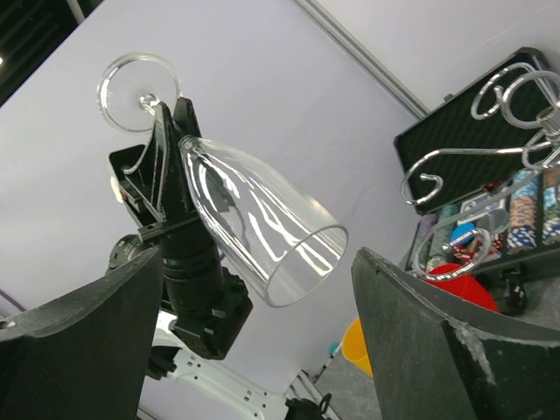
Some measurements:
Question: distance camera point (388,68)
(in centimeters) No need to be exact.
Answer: 98 cm.

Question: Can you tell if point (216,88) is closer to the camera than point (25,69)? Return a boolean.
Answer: True

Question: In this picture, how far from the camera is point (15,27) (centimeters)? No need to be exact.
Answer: 229 cm.

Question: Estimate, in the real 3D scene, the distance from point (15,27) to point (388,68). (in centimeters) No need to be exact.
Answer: 248 cm.

